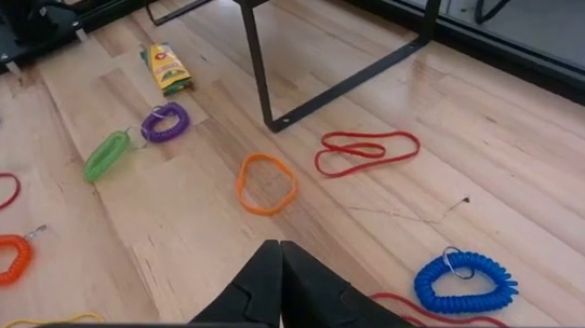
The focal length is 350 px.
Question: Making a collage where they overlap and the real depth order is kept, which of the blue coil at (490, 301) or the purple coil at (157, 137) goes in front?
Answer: the blue coil

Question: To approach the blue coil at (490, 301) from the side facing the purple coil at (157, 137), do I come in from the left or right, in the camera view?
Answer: left

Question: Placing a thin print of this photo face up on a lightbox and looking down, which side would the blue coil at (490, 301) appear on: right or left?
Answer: right

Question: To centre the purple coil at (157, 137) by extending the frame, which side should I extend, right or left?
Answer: left

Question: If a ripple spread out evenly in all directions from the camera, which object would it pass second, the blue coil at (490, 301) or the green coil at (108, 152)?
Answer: the green coil

